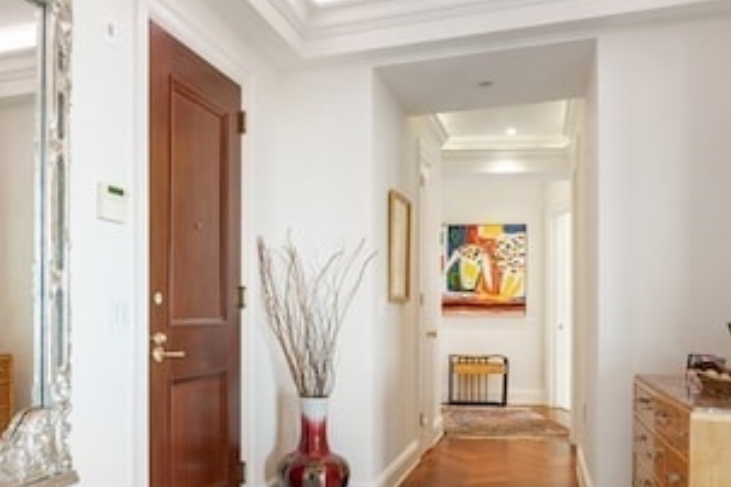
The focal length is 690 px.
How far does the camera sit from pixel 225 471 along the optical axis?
3.30 meters

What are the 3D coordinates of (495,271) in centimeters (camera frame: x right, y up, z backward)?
(147, -37, -845)

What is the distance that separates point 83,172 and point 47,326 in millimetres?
565

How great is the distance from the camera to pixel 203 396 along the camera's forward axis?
3164 mm

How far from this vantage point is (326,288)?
4001 mm

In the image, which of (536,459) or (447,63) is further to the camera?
(536,459)

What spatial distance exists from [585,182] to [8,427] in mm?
4007

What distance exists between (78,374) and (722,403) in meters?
2.11

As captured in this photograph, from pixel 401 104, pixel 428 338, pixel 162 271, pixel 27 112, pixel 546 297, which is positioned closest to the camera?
pixel 27 112

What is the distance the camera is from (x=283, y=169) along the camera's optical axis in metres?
4.16

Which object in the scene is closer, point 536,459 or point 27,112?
point 27,112

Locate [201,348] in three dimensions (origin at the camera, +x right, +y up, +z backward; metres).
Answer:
(-0.79, -0.50, -3.14)

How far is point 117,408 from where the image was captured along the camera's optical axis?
2.42 m

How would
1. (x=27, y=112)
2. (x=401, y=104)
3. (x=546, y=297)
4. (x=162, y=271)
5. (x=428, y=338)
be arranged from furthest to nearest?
(x=546, y=297)
(x=428, y=338)
(x=401, y=104)
(x=162, y=271)
(x=27, y=112)

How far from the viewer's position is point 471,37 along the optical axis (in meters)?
3.79

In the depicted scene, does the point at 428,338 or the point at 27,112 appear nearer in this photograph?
the point at 27,112

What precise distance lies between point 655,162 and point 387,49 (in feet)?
4.84

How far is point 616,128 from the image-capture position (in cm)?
378

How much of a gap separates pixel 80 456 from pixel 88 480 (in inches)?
4.0

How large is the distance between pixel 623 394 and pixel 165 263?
7.79 ft

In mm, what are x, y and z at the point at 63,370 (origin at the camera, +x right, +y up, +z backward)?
(-982, -410, -2084)

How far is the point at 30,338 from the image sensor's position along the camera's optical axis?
6.51ft

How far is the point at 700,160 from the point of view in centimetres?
366
